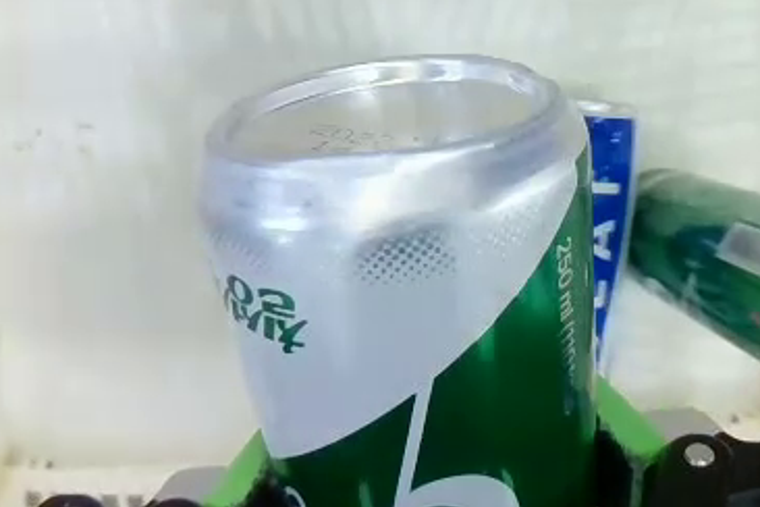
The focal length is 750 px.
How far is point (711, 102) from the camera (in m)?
0.32
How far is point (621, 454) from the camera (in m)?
0.11
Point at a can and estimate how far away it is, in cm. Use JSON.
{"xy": [399, 204], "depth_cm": 8.5}
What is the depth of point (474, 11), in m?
0.29
